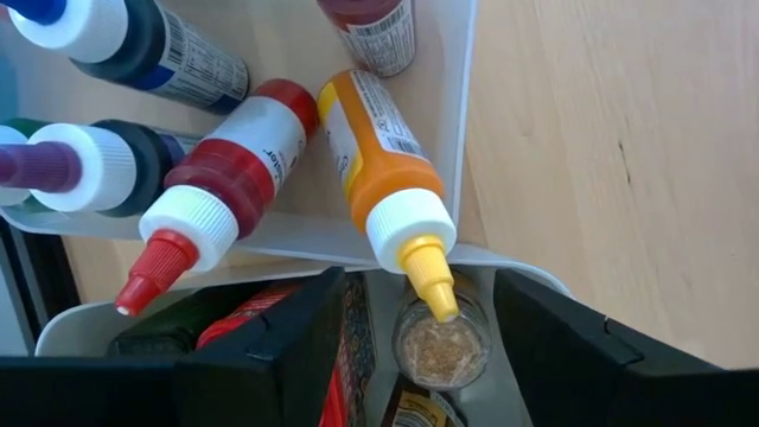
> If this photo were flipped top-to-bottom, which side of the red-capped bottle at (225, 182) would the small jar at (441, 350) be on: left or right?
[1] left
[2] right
[2] right
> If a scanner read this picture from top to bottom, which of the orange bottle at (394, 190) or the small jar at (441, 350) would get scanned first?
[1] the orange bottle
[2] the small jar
[1] the orange bottle
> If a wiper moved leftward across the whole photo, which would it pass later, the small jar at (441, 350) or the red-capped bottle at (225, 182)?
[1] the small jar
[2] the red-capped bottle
[2] the red-capped bottle
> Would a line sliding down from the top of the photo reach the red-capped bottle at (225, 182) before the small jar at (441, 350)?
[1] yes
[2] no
[1] yes
